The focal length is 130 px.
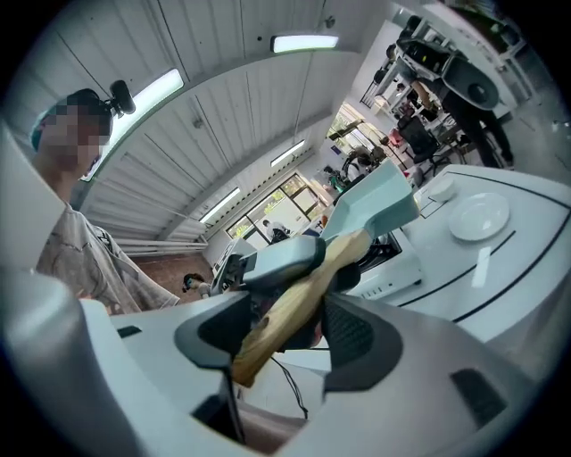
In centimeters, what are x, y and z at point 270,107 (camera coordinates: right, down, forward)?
(-25.6, -212.0, 195.1)

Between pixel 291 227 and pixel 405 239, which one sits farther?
pixel 291 227

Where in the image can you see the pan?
(375, 201)

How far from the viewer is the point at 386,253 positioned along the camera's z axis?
243 mm

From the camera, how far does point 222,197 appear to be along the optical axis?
3.378 meters

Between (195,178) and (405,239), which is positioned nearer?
(405,239)

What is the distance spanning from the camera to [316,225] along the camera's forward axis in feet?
10.340

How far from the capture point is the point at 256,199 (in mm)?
4297

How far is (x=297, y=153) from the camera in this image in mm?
4058

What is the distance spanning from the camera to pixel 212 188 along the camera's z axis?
2592 mm

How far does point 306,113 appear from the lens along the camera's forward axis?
268.6 cm

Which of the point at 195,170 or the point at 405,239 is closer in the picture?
the point at 405,239

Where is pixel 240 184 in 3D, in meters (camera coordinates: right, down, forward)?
(-1.216, -1.136, 3.489)

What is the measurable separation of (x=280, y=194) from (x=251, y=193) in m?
0.971

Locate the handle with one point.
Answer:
(294, 304)

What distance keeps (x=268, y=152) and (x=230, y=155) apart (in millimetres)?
861

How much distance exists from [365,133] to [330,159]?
276.5 cm

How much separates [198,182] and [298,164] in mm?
3283

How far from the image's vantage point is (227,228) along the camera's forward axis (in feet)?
13.746
